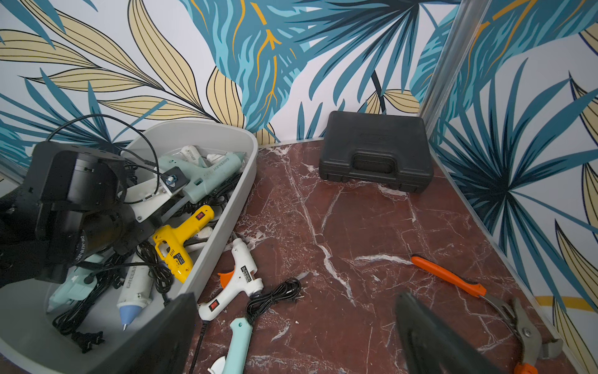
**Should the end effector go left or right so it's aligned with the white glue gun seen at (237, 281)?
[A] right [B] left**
[B]

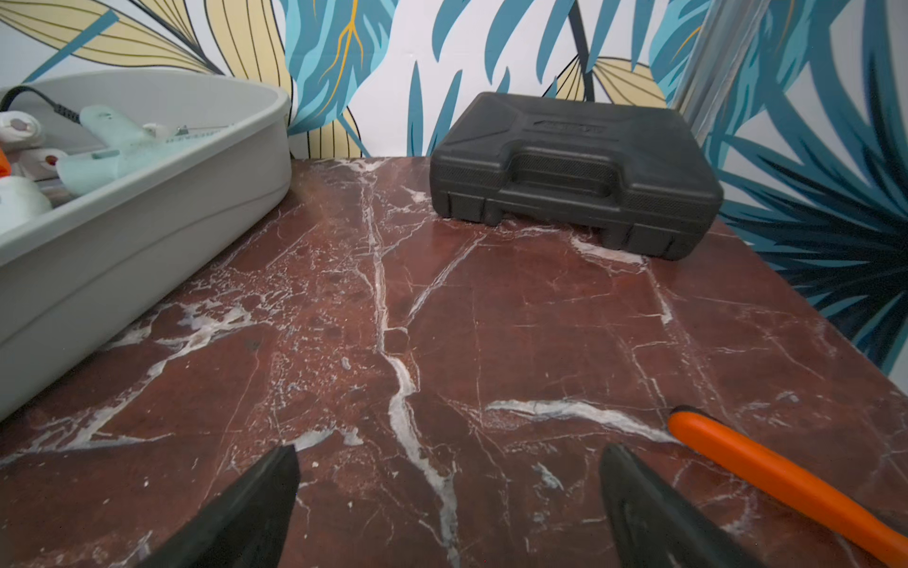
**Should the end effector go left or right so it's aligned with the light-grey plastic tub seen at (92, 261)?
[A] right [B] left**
[B]

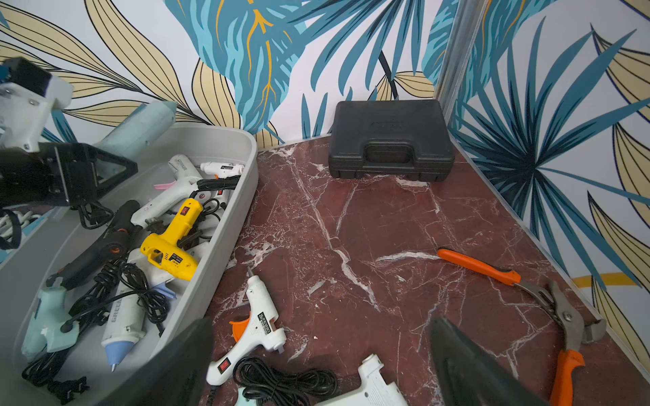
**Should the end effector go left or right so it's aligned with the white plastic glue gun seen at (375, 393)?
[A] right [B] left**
[A]

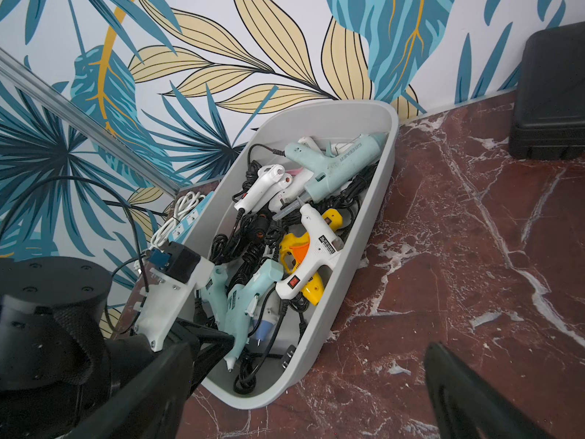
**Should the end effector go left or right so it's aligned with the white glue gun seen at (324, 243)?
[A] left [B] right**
[B]

